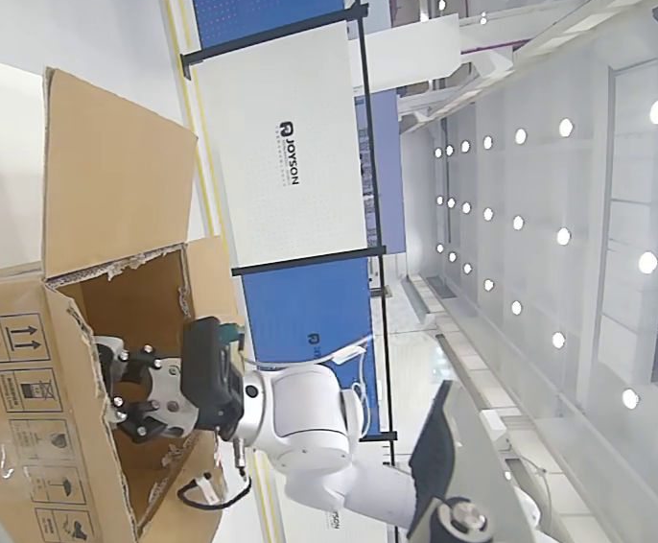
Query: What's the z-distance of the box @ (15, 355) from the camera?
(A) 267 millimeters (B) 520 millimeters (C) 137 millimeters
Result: (A) 267 millimeters
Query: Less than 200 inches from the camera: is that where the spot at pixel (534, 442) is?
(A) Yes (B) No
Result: (B) No
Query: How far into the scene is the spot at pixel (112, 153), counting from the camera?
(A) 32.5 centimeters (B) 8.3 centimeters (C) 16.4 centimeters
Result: (A) 32.5 centimeters
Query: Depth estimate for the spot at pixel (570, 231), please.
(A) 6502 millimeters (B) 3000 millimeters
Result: (A) 6502 millimeters
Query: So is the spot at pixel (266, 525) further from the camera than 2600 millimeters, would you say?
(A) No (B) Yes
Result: (B) Yes
